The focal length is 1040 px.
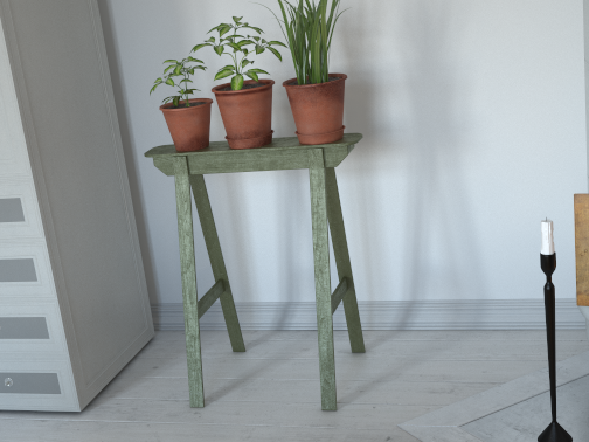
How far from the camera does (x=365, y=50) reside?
3407 mm

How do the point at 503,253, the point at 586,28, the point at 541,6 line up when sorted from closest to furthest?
1. the point at 586,28
2. the point at 541,6
3. the point at 503,253

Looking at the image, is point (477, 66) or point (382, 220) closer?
point (477, 66)

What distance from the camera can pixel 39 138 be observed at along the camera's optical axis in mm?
3071

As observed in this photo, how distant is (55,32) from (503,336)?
174 cm

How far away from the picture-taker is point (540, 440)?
2.74 metres

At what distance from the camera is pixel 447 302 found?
3.58 m

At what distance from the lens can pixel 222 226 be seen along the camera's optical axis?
12.2ft

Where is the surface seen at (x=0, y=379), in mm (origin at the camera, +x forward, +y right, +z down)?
(3279, -943, 508)

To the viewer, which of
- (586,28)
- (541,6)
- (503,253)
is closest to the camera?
(586,28)

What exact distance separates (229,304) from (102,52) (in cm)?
95

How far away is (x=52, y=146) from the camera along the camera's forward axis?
314 cm

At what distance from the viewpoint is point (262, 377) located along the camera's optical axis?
3.36m

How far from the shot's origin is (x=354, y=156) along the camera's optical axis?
3.52 m

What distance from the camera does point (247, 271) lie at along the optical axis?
376cm

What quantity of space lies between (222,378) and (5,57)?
122cm

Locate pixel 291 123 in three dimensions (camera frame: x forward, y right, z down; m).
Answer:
(3.55, -0.01, -0.33)

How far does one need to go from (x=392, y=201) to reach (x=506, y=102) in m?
0.50

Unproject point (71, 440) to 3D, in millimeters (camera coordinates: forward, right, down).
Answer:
(3070, -670, 659)

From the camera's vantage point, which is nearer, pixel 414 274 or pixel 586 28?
pixel 586 28

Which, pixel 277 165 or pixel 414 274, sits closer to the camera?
pixel 277 165

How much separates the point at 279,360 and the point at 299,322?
275 millimetres

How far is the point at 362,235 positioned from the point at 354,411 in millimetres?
751
